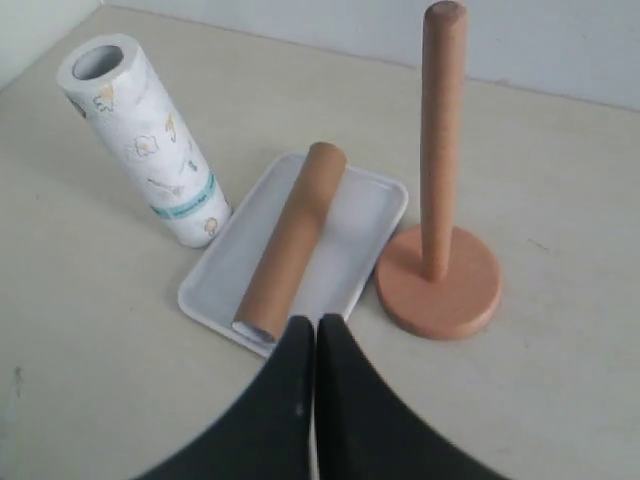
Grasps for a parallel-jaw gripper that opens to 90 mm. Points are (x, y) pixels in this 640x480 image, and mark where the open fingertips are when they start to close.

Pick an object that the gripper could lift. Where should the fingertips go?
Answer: [[264, 243], [329, 247]]

